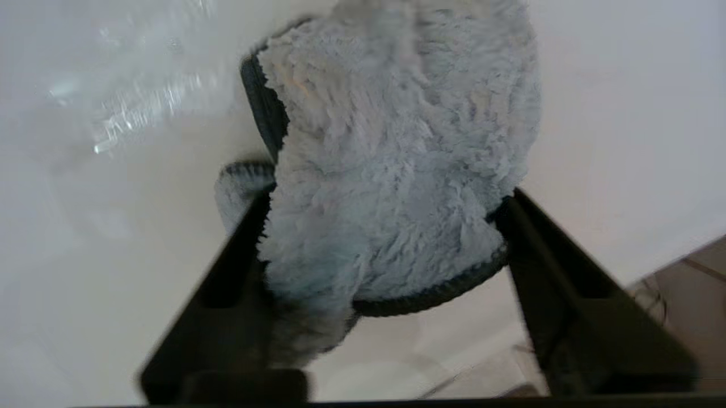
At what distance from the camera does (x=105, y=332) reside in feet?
0.473

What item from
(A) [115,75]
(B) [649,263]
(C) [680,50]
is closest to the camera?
(A) [115,75]

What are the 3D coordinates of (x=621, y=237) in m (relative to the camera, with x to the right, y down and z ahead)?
(0.117, 0.014, 0.163)

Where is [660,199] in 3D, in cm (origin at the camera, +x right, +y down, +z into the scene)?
(13.1, -0.4, 15.8)

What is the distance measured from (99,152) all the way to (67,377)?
0.098m

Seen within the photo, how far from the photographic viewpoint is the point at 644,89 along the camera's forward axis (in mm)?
142

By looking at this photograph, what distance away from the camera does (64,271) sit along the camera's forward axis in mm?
135

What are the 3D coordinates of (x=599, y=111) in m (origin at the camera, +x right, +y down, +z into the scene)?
(0.093, -0.038, 0.143)

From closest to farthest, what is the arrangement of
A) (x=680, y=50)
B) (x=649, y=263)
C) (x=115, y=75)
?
(x=115, y=75), (x=680, y=50), (x=649, y=263)

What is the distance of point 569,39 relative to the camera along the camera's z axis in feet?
0.436

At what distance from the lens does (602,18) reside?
0.132m

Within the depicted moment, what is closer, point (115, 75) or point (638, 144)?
point (115, 75)

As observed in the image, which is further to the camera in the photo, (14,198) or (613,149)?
(613,149)

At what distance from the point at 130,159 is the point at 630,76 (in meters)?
0.189

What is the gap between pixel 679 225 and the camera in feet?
0.538

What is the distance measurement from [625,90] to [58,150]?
0.209m

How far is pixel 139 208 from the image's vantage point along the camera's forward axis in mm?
130

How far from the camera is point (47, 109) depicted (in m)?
0.118

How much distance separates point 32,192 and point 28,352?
6.8cm

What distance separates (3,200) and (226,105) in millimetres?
85

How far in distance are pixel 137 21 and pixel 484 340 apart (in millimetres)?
187

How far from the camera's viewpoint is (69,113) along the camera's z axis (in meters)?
0.118
